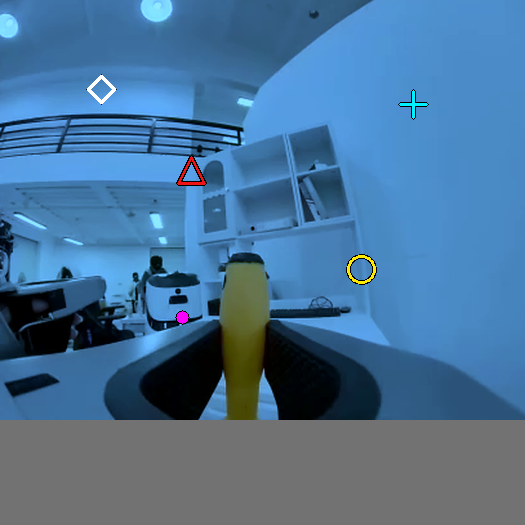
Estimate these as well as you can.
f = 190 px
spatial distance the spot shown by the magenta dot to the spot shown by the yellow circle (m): 1.5
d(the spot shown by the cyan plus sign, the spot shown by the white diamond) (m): 4.5
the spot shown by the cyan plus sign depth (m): 0.9
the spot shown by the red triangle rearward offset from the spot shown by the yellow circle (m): 1.8
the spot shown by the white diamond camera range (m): 2.7
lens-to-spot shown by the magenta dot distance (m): 1.5
